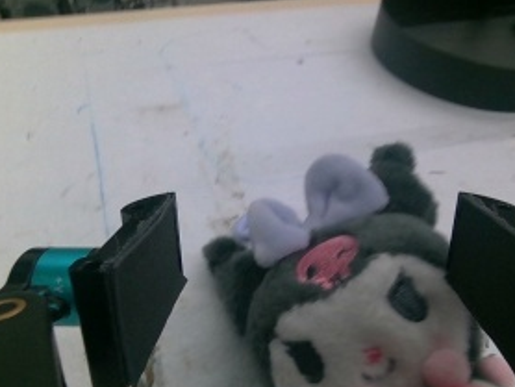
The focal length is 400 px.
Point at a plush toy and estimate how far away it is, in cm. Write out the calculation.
Pixel: (360, 330)
Endpoints: (266, 373), (449, 288)
Apparent size = √((449 - 266)² + (373 - 288)²) = 202 px
Real size ≈ 5.3 cm
Distance from the camera = focal length × real size / apparent size = 400 × 5.3 / 202 = 10.5 cm
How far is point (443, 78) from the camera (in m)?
0.258
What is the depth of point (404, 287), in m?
0.102
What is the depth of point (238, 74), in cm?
27.4
